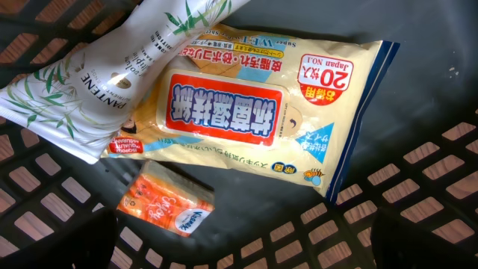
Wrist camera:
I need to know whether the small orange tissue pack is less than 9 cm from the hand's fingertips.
No
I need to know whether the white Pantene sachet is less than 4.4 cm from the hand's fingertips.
No
